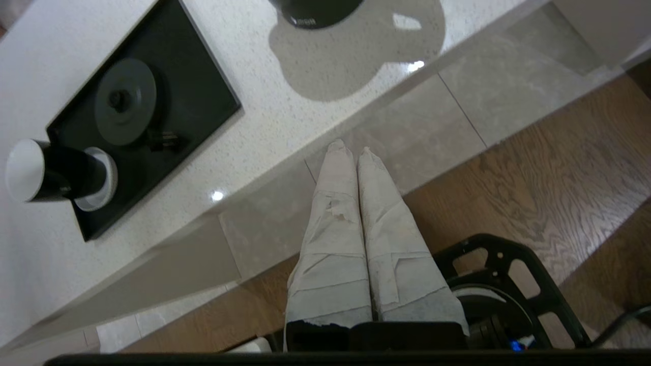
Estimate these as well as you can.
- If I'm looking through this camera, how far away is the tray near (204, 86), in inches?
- About 17.4 inches
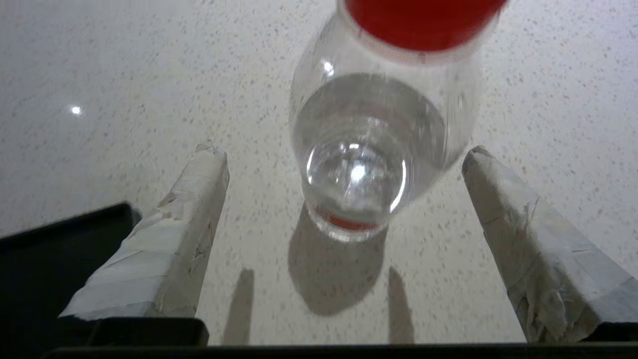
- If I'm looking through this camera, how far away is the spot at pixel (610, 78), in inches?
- About 10.3 inches
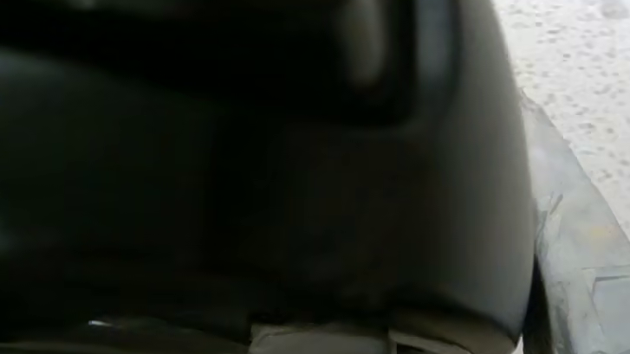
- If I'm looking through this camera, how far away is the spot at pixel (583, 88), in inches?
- About 8.5 inches
